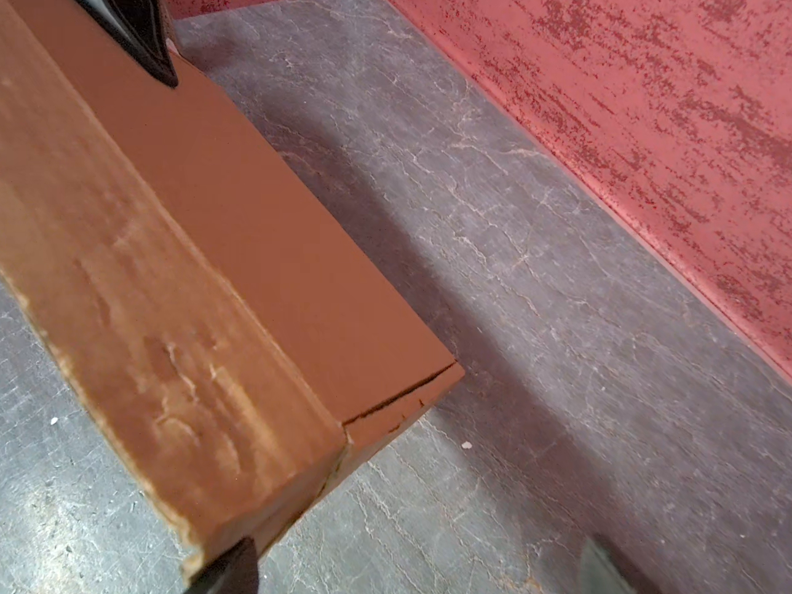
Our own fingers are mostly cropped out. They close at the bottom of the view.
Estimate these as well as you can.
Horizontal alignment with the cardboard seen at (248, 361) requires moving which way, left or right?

My answer: left.

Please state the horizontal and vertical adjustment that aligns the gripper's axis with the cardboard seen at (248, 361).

Shift 39 mm to the left and 34 mm up.

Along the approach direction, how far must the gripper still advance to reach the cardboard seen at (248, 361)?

About 28 mm.

